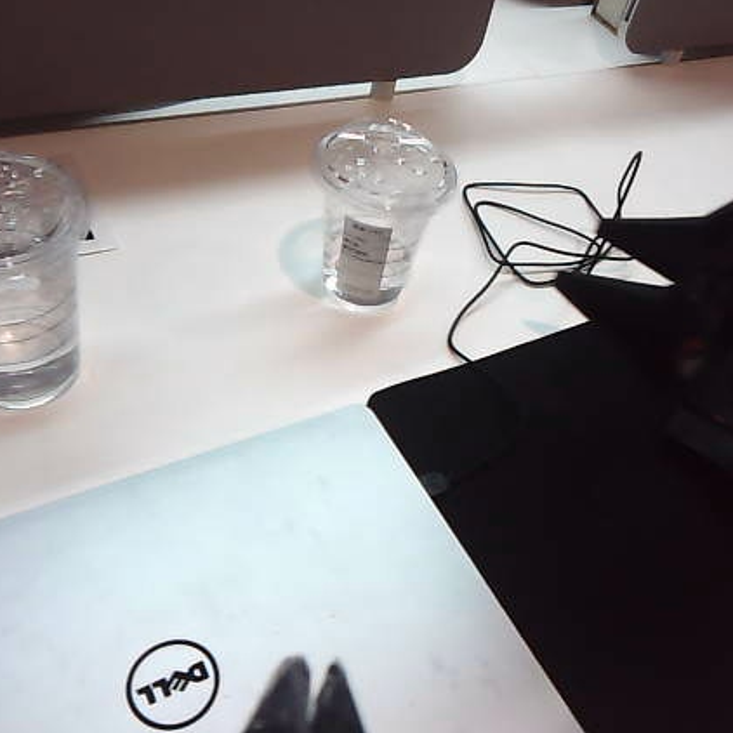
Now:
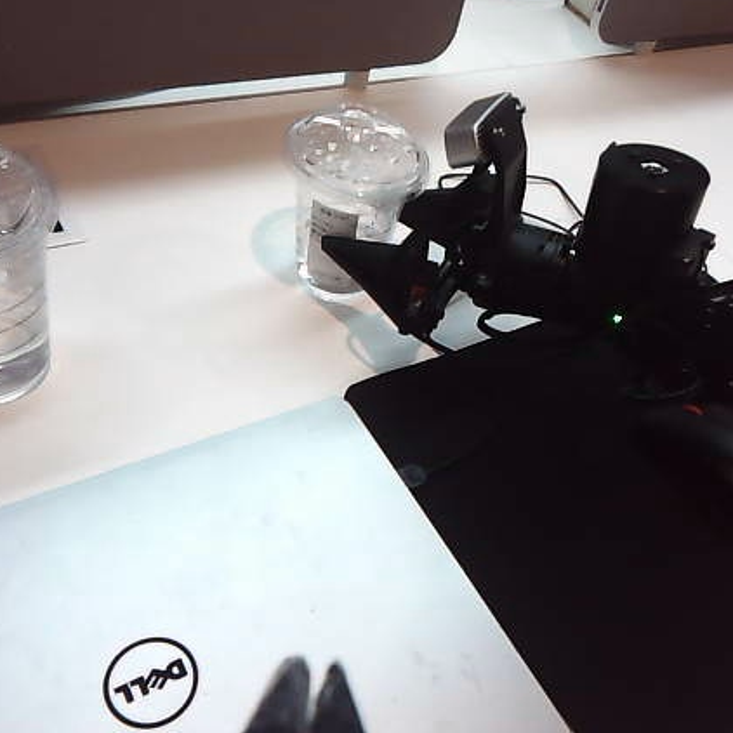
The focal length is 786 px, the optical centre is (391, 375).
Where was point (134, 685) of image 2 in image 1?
[156, 687]
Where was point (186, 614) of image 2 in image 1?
[207, 616]
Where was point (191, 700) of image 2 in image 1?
[212, 702]
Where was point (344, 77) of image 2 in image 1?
[370, 87]
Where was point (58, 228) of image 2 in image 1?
[89, 236]
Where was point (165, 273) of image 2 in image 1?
[192, 281]
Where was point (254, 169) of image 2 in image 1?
[280, 178]
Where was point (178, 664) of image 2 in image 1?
[199, 666]
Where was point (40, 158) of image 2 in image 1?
[72, 168]
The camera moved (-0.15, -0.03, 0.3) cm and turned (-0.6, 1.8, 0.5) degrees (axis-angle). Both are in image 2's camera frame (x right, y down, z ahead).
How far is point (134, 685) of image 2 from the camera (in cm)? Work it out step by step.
Same point in image 1: (156, 687)
Lens distortion: small
Without the rotation = (156, 687) rotated by (0.6, -1.8, -0.5) degrees = (133, 683)
Parallax in y = 683 − 685 = -2 px, too small to triangulate
Depth ≈ 35.1 cm
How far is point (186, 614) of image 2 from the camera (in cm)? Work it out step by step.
Same point in image 1: (207, 616)
Lens distortion: small
Without the rotation = (207, 616) rotated by (0.6, -1.8, -0.5) degrees = (183, 611)
Parallax in x = 183 − 186 = -3 px, too small to triangulate
Depth ≈ 37.7 cm
